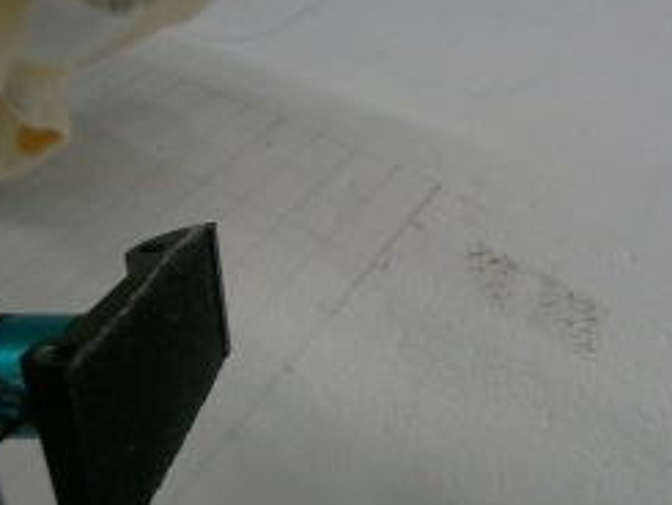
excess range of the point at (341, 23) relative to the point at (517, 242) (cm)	11.2
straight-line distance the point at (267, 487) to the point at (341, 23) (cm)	24.5
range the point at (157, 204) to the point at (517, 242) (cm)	13.3
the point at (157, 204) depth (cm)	23.1
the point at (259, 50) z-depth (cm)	30.3
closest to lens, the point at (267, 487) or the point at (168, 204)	point at (267, 487)
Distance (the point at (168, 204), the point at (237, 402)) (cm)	8.9
